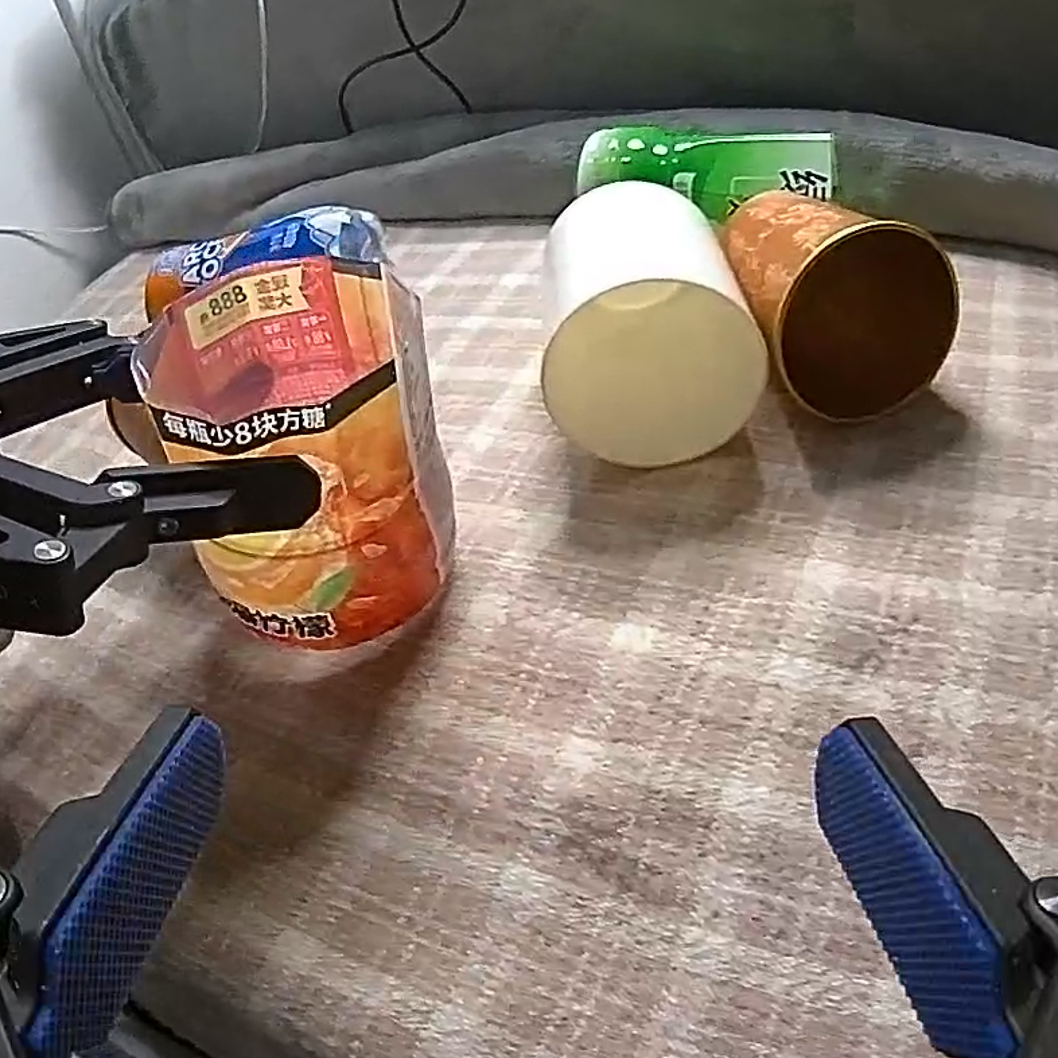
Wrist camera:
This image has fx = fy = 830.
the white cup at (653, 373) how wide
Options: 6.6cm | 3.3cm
6.6cm
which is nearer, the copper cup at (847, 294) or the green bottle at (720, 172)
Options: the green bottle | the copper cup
the copper cup
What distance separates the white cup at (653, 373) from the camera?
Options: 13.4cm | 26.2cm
26.2cm
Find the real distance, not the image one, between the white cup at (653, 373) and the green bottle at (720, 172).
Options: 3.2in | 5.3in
5.3in
